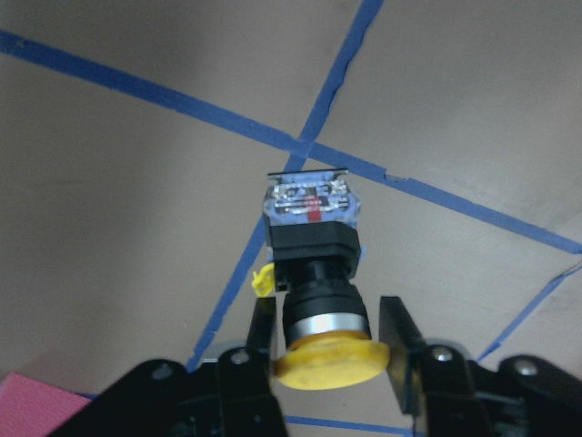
Tell me the distance from the viewpoint to the spot at pixel [480, 66]. No need to be exact. around 22 cm
Tell me the distance between the spot at pixel [467, 311] and the spot at pixel [480, 66]. No need to be exact. around 20 cm
Say the depth of the spot at pixel [467, 311]. No need to be exact. around 35 cm
Find the depth of the spot at pixel [323, 13]. No need to be exact. around 20 cm
Please identify which of the spot at pixel [506, 103] and the spot at pixel [353, 301] is nearest the camera. the spot at pixel [353, 301]
